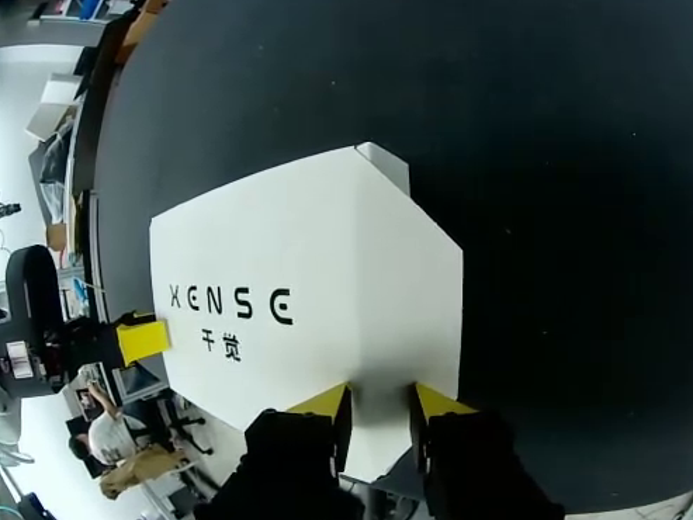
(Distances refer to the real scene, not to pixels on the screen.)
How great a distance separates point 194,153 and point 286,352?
0.207 m

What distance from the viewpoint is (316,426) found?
0.245ft

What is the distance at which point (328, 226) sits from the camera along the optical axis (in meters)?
0.111

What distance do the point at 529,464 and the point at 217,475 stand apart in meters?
3.034

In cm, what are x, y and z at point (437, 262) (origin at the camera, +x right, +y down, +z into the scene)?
(3.3, 0.1, 10.2)

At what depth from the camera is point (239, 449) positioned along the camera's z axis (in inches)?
65.28

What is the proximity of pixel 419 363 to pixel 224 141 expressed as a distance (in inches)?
8.23

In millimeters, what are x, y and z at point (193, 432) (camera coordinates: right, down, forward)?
(-1440, 1525, 2095)

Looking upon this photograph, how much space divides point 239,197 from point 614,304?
18.0 centimetres

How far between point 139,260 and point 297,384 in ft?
1.097

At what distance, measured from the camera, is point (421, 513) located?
70.0 cm

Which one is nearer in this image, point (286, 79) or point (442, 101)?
point (442, 101)

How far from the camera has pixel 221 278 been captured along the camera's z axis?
0.148 meters

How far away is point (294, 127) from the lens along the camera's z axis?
0.168m

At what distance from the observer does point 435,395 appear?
88 mm

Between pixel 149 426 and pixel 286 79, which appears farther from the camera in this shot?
pixel 149 426

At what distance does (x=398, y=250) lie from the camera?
4.06 inches

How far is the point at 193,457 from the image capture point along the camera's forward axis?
2.184 meters

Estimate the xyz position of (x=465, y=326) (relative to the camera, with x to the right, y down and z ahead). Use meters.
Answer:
(0.054, 0.030, 0.124)

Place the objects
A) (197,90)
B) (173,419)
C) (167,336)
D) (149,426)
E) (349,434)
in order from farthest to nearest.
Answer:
(173,419) > (149,426) > (197,90) > (167,336) > (349,434)

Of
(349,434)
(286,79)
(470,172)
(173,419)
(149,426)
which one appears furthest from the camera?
(173,419)

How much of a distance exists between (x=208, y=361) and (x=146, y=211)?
250mm

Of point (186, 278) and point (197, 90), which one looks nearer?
point (186, 278)
